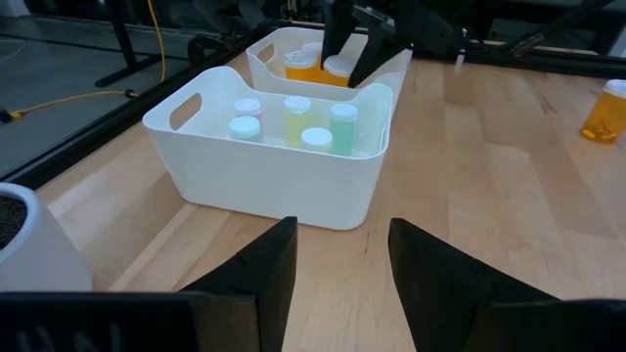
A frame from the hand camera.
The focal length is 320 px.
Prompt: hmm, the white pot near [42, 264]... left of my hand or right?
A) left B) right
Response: A

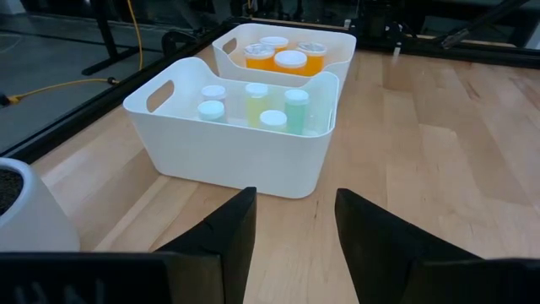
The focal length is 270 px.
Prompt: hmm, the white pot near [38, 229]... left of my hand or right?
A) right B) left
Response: B

